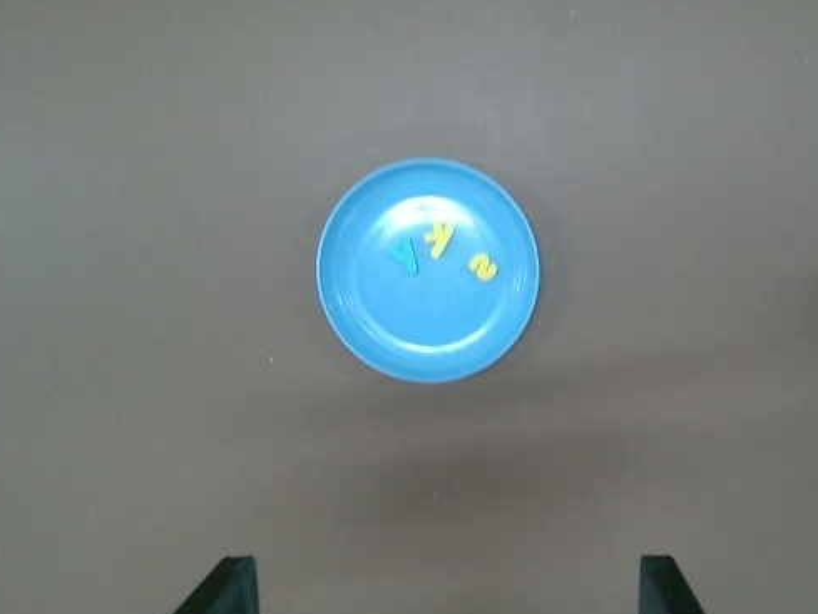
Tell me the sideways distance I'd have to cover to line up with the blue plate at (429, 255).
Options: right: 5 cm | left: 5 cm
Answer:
left: 5 cm
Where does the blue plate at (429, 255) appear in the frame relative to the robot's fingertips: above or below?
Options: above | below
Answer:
above
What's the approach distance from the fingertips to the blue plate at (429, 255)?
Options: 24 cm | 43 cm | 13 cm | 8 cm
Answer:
43 cm
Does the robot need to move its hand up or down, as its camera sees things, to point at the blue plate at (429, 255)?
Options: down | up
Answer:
up
